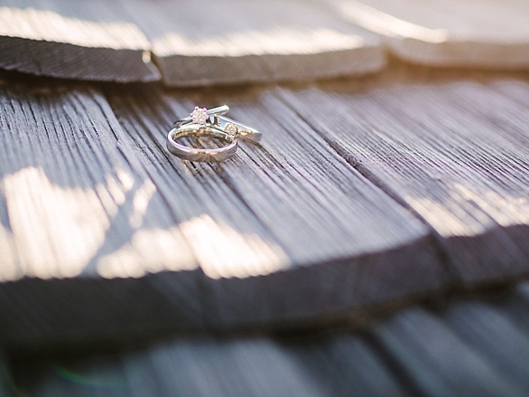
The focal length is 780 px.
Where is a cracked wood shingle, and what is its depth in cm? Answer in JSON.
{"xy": [248, 37], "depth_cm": 29.4}
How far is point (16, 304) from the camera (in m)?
0.178
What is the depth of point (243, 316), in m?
0.190
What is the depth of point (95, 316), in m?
0.182
